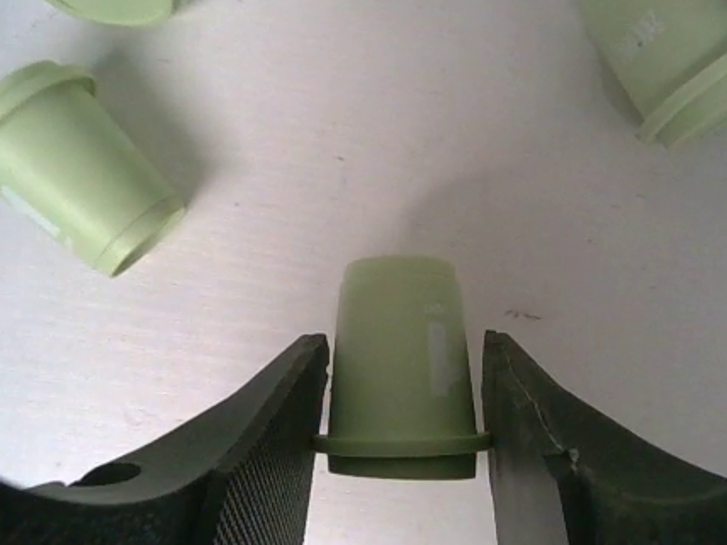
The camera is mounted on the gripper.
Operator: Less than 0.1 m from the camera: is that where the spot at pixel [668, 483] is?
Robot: Yes.
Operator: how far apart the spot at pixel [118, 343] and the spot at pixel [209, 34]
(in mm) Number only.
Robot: 79
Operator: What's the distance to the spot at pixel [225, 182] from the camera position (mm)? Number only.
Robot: 166
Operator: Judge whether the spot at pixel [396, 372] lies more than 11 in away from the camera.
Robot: No.
